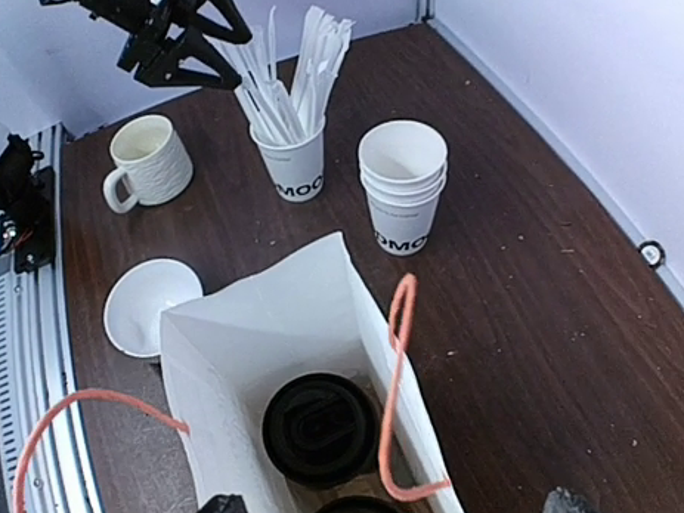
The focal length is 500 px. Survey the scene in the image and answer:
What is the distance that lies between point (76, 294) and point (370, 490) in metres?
0.448

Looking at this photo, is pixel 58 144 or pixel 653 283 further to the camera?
pixel 58 144

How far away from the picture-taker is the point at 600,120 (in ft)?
1.947

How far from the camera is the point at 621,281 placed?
542 millimetres

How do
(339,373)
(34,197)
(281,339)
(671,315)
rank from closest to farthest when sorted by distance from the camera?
(281,339)
(339,373)
(671,315)
(34,197)

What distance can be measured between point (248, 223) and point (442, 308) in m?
0.264

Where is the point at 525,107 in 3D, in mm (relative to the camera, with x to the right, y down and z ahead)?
(285, -236, 727)

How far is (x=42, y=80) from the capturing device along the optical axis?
2.384 ft

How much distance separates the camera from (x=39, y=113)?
0.768 m

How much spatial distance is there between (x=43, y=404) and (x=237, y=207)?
35.3 centimetres

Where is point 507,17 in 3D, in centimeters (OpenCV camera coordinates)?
(25.2, -37.5, 69.1)

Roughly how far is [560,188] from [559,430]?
0.329 m

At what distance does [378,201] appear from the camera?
50.4cm

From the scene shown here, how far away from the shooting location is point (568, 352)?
502 millimetres

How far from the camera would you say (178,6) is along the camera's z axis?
34.5cm

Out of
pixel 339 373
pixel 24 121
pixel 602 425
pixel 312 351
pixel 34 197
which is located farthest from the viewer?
pixel 24 121

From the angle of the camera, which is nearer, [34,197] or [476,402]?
[476,402]

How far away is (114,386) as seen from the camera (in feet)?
1.713

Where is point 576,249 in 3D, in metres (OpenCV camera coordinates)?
(0.289, -0.009, 0.573)

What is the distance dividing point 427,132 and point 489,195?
0.568ft

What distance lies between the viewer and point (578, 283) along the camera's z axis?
54.8 cm

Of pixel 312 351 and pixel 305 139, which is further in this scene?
pixel 305 139

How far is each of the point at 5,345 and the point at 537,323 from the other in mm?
668
